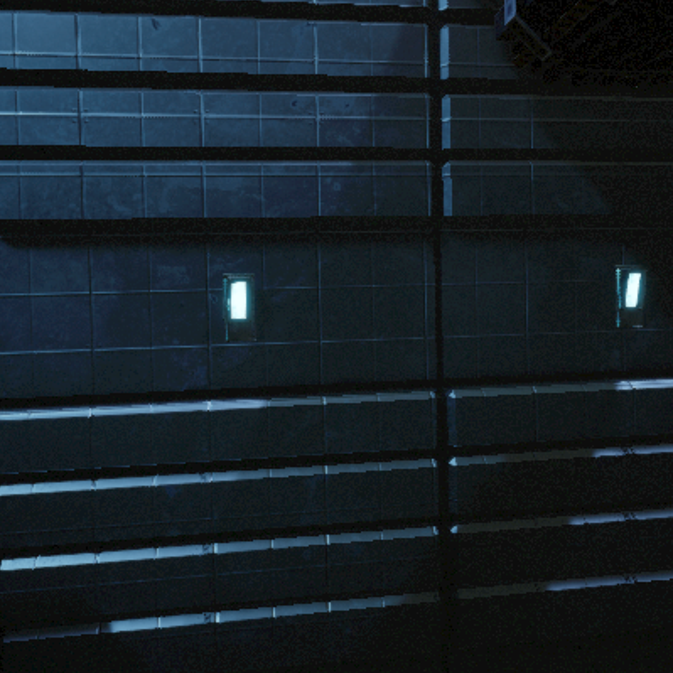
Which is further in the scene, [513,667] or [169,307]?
[513,667]

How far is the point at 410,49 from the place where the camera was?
7117mm

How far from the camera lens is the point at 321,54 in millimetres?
6933

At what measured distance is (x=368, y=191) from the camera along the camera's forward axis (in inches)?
283

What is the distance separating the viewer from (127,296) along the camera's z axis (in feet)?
23.0

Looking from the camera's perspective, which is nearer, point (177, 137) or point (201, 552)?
point (177, 137)

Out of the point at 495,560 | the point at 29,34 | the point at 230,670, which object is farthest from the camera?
the point at 495,560

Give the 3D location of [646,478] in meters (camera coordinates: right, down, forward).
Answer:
(4.48, 2.02, 8.16)

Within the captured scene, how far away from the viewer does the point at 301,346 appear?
7.42 m

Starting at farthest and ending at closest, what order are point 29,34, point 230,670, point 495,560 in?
point 495,560 > point 230,670 > point 29,34

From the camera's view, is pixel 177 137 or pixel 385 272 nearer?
pixel 177 137

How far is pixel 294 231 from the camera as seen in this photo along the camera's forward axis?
7.28 meters

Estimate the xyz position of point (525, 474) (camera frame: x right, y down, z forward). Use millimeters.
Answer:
(2645, 1923, 7851)

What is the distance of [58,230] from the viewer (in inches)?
267

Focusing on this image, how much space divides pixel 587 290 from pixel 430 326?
7.93ft

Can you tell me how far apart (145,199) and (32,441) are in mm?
3372

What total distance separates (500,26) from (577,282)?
147 inches

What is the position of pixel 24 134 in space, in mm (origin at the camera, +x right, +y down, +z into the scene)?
(-3900, -2533, 6438)

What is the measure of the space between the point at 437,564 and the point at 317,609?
1751 millimetres

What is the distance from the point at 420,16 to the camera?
7.18 meters

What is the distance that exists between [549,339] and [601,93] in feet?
12.0

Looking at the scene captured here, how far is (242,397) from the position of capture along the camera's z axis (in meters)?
7.44

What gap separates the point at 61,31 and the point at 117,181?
198cm
